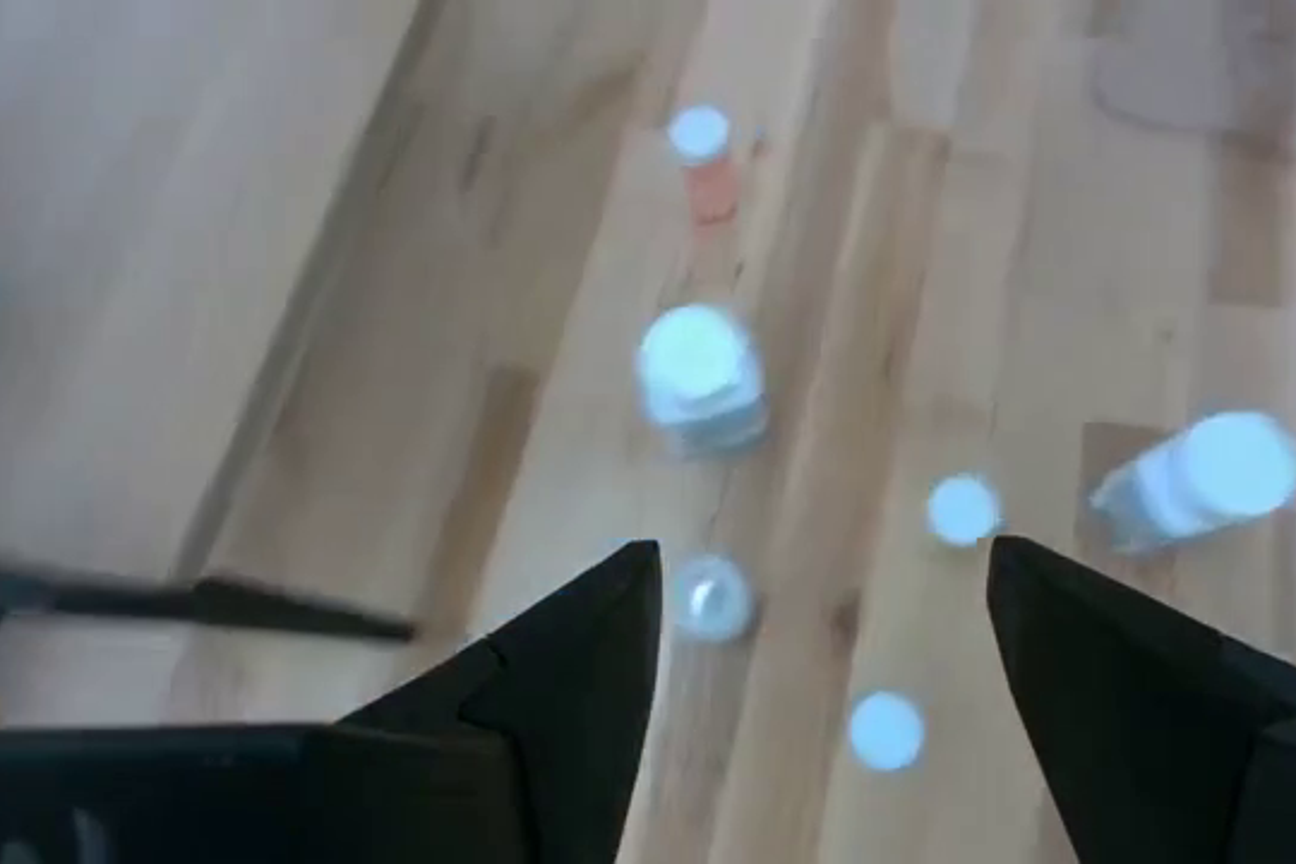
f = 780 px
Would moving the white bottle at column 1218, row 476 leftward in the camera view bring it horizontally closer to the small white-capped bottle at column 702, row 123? Yes
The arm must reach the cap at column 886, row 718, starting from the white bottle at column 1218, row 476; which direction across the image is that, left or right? Left
